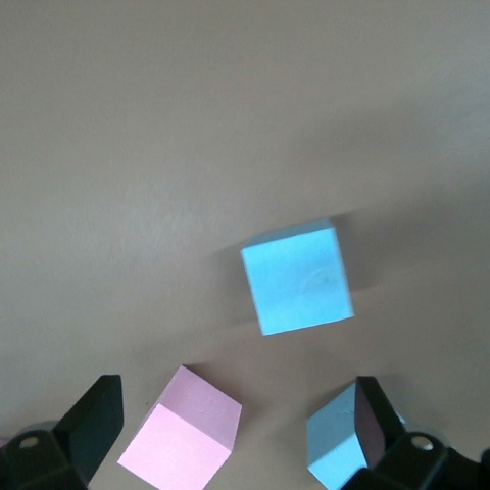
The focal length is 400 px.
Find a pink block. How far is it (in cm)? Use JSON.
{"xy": [184, 441], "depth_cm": 27.7}
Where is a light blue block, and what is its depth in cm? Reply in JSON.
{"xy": [336, 456], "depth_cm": 27.2}
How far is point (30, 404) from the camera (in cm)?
35.2
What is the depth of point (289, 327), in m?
0.258
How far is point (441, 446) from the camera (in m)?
0.104
